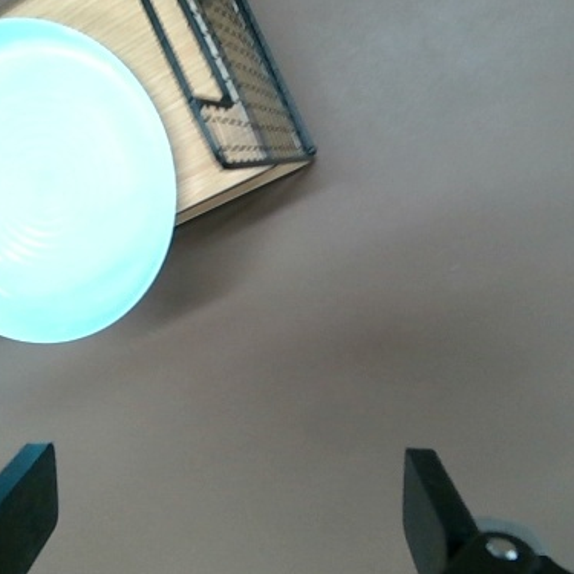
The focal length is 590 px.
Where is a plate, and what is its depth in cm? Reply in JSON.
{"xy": [31, 173], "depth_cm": 35.4}
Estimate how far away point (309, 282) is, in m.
0.499
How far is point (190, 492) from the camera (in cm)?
55.7
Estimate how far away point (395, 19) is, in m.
0.451
